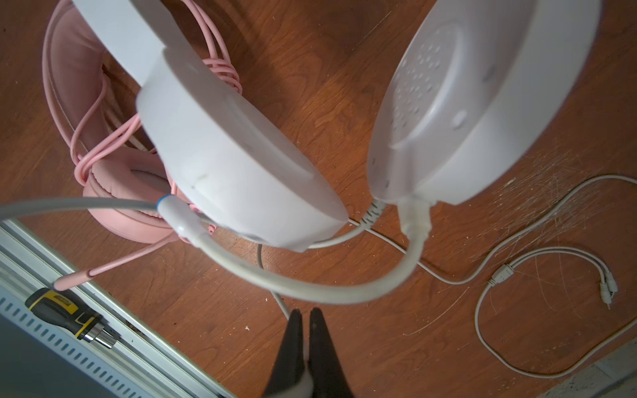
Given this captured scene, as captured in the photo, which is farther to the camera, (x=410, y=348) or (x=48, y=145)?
(x=410, y=348)

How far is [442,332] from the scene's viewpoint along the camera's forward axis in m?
0.342

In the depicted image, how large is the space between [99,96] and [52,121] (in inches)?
3.53

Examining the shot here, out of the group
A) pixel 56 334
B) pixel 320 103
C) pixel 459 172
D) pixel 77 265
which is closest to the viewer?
pixel 459 172

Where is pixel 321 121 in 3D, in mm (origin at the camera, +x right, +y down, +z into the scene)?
(19, -80, 263)

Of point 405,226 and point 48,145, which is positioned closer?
point 405,226

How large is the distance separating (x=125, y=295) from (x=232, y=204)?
36.5 centimetres

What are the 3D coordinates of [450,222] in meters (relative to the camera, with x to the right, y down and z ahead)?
(0.193, 0.035, 0.297)

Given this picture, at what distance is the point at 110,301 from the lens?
1.054 feet

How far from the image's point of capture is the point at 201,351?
0.345m

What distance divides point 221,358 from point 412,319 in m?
0.298

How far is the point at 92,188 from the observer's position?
184 millimetres

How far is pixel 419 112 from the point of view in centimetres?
9.4

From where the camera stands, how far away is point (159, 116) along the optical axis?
0.072 m

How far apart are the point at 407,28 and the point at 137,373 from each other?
0.581 meters

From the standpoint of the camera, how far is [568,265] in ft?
1.038

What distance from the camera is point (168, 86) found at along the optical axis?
0.071m
